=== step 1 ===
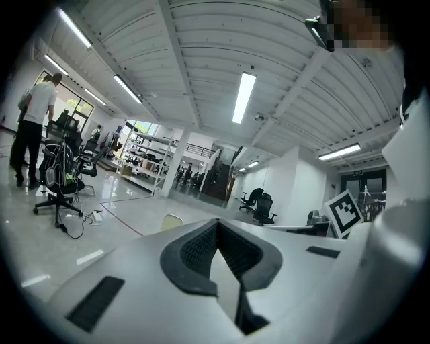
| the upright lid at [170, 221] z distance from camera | 0.79 m. |
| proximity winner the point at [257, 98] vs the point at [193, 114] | The point at [257, 98]. |
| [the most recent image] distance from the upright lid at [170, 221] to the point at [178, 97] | 2.96 m. |
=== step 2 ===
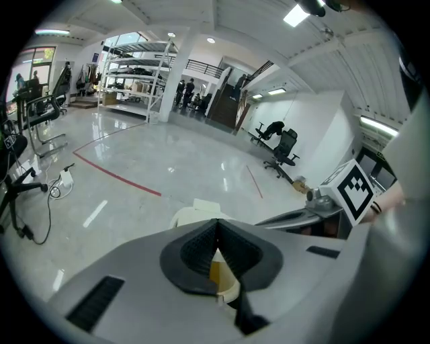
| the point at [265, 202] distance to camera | 1.19 m. |
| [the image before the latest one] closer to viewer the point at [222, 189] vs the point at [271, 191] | The point at [271, 191]. |
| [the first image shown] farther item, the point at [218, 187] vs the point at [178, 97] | The point at [218, 187]. |
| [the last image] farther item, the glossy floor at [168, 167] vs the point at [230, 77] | The point at [230, 77]. |
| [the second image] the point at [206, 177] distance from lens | 1.15 m. |
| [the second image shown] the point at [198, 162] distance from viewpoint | 1.35 m. |
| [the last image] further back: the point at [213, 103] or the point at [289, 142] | The point at [213, 103]. |
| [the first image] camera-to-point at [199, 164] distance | 5.59 m. |
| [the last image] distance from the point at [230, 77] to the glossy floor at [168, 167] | 7.34 m. |
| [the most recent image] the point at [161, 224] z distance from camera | 0.57 m. |
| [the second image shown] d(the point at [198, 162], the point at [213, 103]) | 3.47 m. |
